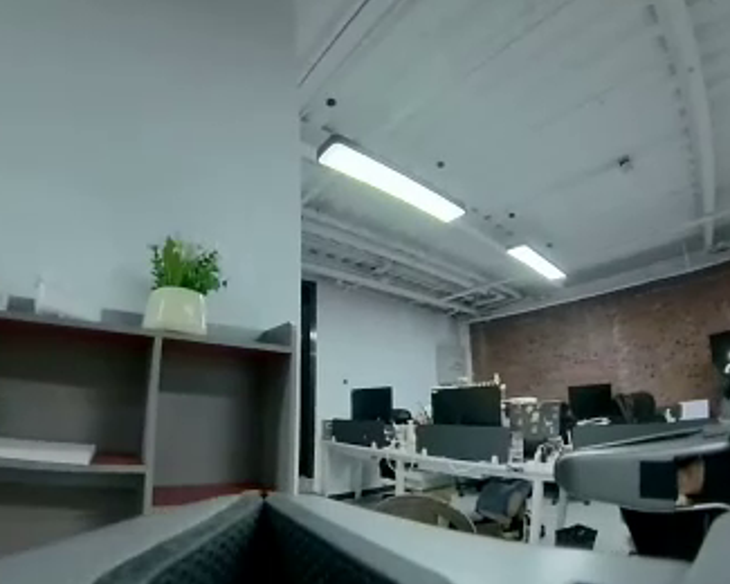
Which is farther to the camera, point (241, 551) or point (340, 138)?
point (340, 138)

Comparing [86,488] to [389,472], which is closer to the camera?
[86,488]

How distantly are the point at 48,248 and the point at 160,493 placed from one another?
50.3cm

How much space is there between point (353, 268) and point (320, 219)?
4.471ft

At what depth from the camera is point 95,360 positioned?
455 mm

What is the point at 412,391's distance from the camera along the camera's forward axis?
4.648 m

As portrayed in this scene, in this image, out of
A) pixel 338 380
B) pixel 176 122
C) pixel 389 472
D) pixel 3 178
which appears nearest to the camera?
pixel 3 178

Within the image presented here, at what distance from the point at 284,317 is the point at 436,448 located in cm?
229.2

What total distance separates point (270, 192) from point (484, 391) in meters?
2.196

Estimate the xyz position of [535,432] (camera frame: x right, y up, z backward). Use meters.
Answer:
(1.227, -0.924, -2.265)

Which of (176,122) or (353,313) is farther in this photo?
(353,313)

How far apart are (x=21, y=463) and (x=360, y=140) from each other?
2.459 meters

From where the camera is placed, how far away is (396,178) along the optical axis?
2040 mm

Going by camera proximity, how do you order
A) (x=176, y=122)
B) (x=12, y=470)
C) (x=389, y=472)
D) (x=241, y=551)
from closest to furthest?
1. (x=241, y=551)
2. (x=12, y=470)
3. (x=176, y=122)
4. (x=389, y=472)

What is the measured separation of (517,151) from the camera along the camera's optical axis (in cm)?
254.0

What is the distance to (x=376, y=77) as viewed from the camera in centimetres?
184.9

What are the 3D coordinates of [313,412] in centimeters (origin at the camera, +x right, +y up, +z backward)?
(-54.2, -136.4, -367.6)

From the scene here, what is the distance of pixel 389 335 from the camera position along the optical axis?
15.283 feet

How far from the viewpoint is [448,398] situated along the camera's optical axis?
267.6 cm

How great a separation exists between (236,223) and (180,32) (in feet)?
2.174

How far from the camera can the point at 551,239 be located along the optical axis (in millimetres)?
3868

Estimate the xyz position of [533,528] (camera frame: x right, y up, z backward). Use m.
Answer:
(1.192, -1.462, -1.924)

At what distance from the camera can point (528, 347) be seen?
5050mm
